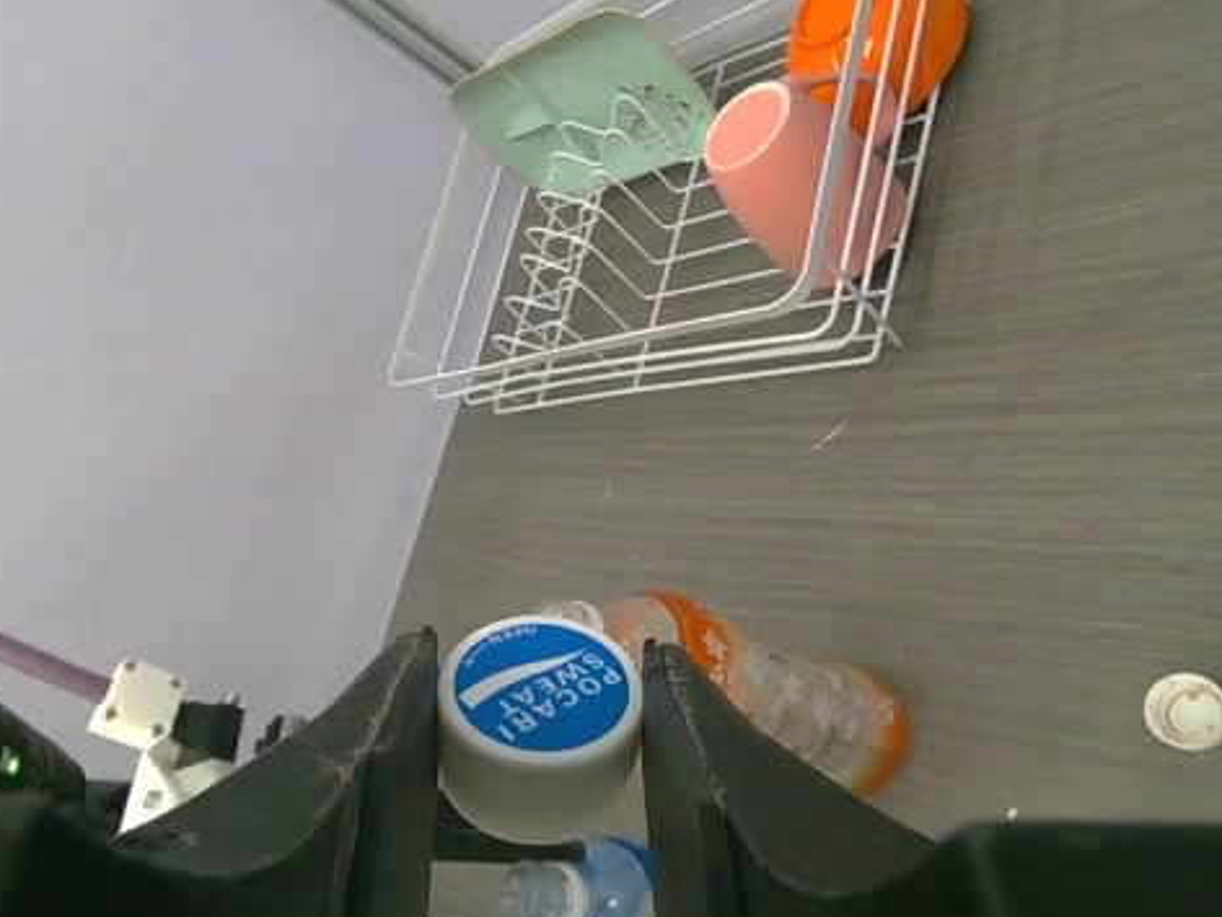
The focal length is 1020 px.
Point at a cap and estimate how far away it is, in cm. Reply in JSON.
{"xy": [542, 692], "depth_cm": 13.5}
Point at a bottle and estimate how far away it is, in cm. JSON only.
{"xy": [829, 713], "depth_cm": 45.9}
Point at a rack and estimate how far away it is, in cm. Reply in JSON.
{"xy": [617, 291], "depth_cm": 78.8}
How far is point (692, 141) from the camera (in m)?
0.74
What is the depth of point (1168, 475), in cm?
44.9
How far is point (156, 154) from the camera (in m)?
0.82
